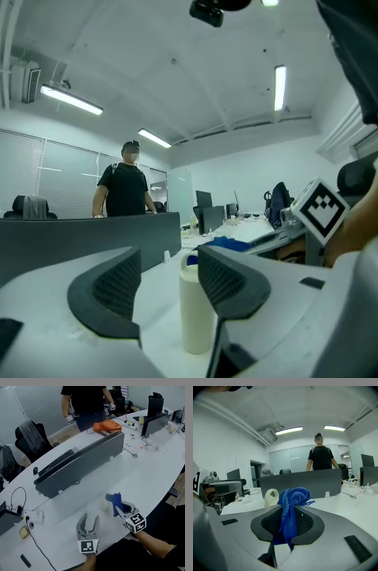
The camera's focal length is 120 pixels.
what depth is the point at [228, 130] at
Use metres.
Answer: About 3.77 m
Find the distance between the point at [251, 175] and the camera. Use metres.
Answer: About 3.40 m
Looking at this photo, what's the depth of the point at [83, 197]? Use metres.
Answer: About 1.88 m
